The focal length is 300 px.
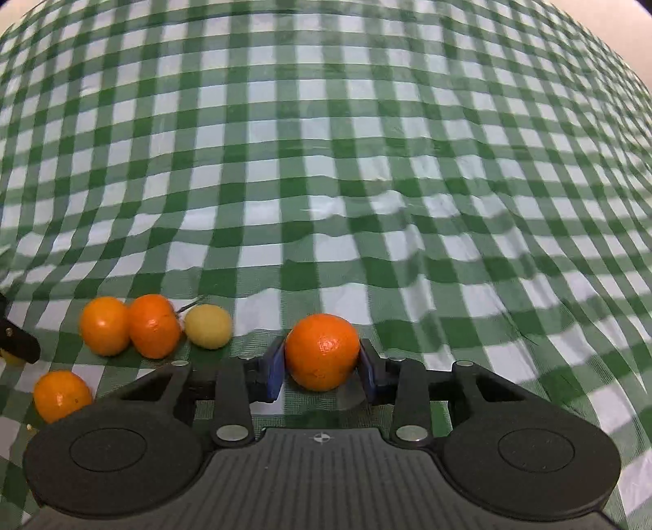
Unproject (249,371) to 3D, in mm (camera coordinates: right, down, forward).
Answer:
(-25, 33, 97)

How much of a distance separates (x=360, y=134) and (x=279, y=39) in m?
0.175

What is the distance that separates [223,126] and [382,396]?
1.074ft

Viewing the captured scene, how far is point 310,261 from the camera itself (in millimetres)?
228

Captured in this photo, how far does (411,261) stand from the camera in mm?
229

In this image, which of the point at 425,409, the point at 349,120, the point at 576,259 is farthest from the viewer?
the point at 349,120

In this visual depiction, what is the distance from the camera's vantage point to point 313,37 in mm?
311

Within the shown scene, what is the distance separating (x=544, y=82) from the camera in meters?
0.325

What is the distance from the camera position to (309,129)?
31.9 cm

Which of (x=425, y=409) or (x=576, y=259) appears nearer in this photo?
(x=425, y=409)

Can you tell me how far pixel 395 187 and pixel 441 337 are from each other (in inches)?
6.91

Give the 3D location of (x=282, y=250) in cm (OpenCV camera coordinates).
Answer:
(-3.3, -1.8, 23.7)

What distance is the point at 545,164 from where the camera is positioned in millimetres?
299

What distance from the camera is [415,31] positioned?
31.7 cm

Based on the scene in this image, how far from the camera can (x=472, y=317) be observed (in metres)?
0.190

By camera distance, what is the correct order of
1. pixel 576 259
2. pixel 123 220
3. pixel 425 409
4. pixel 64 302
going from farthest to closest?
pixel 123 220 > pixel 576 259 > pixel 64 302 > pixel 425 409

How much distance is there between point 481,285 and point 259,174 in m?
0.232

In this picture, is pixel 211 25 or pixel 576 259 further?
pixel 211 25

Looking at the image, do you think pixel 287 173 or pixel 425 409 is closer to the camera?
pixel 425 409

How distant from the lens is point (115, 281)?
206 mm

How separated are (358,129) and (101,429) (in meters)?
0.351

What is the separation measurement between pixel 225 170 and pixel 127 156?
0.135 metres

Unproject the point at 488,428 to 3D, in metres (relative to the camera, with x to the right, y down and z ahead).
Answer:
(0.036, 0.034, 0.053)
